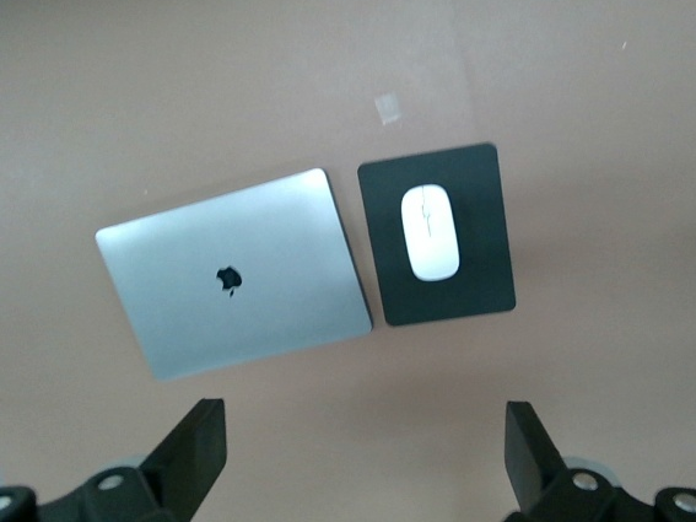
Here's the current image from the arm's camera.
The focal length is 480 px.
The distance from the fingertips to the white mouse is 412 mm.
